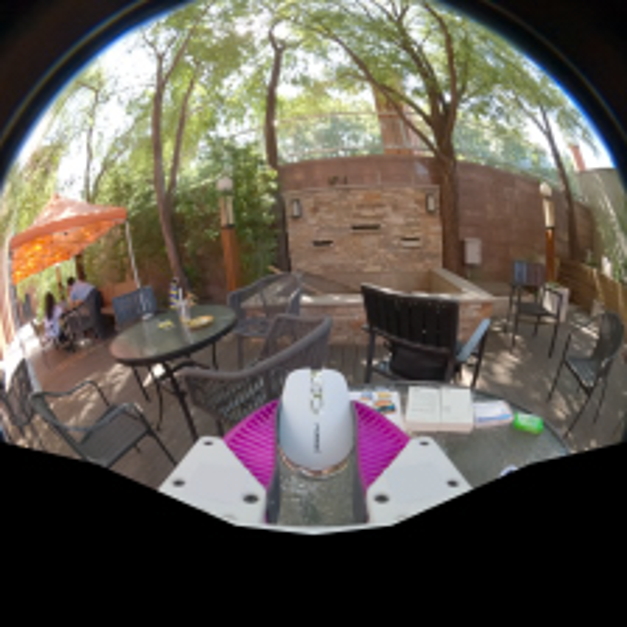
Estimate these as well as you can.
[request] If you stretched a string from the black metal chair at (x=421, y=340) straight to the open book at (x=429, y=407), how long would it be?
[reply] Approximately 556 millimeters
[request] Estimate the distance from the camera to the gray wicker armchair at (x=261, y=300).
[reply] Approximately 2330 millimeters
